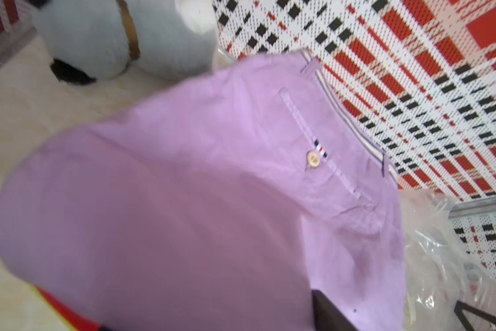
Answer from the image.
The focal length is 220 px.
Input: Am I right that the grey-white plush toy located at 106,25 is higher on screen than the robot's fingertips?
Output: yes
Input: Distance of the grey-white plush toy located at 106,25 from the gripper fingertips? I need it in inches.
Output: 12.8
